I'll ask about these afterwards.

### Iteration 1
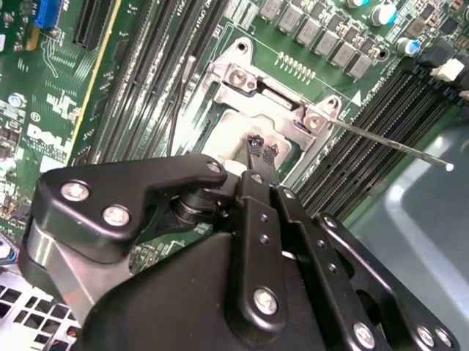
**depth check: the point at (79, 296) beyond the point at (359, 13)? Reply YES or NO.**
NO

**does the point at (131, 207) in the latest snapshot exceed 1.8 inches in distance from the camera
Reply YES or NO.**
YES

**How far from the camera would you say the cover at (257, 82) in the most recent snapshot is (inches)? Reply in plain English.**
5.8 inches, roughly.


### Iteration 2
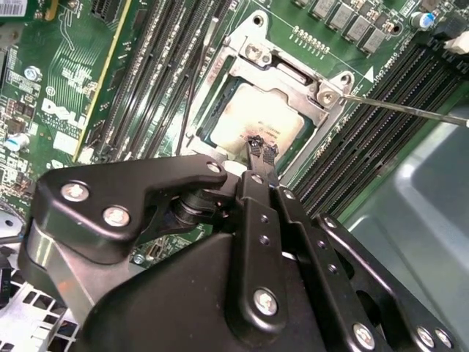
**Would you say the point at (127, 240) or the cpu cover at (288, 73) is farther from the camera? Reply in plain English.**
The cpu cover at (288, 73), I'd say.

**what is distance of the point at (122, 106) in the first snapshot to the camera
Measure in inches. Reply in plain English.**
That's 6.0 inches.

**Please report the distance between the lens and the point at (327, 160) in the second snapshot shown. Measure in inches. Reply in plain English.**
Close to 7.0 inches.

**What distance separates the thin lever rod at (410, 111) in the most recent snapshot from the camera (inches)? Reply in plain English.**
The depth is 4.4 inches.

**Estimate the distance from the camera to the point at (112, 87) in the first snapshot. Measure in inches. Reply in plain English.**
Depth: 5.7 inches.

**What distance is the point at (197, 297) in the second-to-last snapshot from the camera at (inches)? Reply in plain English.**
2.6 inches.

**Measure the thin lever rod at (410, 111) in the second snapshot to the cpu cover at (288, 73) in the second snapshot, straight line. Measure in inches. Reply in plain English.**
Somewhere around 2.5 inches.

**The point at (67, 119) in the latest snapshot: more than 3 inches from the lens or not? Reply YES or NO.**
YES

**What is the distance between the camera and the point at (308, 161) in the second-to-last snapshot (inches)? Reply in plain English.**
6.7 inches, roughly.

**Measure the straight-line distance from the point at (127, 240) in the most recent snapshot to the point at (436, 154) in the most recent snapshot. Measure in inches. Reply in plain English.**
Close to 6.9 inches.

